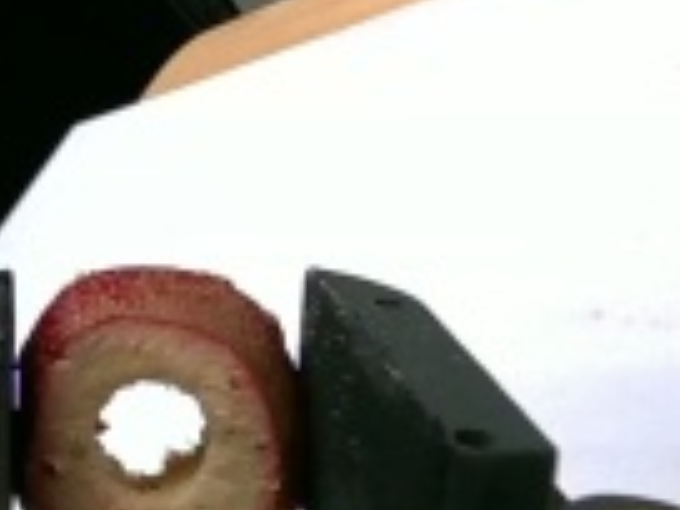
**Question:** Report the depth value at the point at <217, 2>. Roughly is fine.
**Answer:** 151 cm

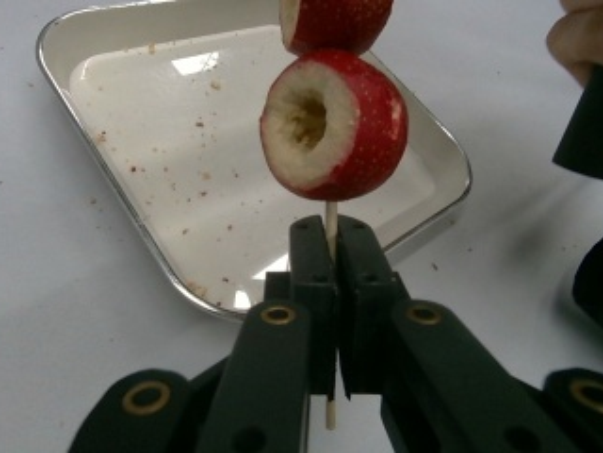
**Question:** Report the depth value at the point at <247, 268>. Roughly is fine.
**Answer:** 15 cm

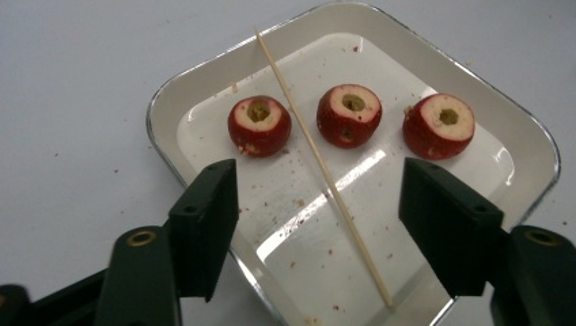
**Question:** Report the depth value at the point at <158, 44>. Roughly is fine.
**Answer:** 18 cm

